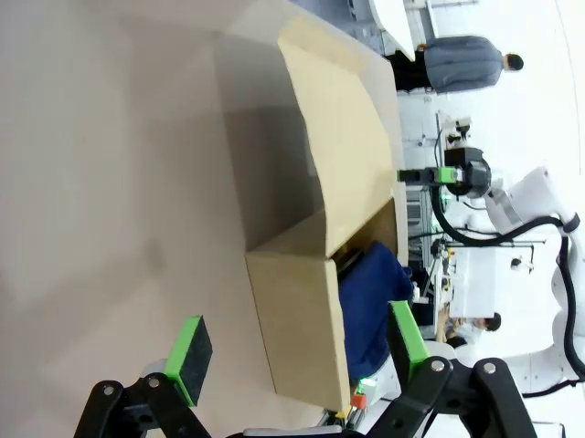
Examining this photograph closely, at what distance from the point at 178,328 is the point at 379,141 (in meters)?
0.324

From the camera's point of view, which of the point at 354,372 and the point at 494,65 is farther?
the point at 494,65

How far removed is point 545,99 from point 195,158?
4.117 m

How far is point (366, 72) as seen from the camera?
0.615 m

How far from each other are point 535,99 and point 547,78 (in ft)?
1.099

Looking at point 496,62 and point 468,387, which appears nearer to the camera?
point 468,387

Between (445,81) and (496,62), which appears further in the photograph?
(445,81)

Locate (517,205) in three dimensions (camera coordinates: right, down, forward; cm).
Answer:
(43.8, -3.6, 55.1)

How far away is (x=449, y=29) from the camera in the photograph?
3146 mm

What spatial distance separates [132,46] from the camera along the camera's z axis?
7.52 inches

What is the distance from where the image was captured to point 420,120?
353.0cm

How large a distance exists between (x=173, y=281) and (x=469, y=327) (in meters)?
3.173

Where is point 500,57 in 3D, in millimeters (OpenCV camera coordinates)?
(1592, -1303, 1993)

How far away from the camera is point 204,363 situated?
0.415ft

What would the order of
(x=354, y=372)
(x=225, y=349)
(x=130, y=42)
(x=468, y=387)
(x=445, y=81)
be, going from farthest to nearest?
1. (x=445, y=81)
2. (x=354, y=372)
3. (x=225, y=349)
4. (x=130, y=42)
5. (x=468, y=387)

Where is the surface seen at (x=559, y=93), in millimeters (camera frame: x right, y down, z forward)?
(3002, -1488, 2681)

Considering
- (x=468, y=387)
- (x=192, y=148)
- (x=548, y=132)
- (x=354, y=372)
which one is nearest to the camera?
(x=468, y=387)

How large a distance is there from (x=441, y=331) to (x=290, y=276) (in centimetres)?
267.9

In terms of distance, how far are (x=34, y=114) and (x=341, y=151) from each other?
0.248 meters

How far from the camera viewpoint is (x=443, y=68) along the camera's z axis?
2.260m

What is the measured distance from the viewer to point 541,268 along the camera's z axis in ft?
7.844

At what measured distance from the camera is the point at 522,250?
95.40 inches

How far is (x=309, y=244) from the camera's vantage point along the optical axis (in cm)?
30.5
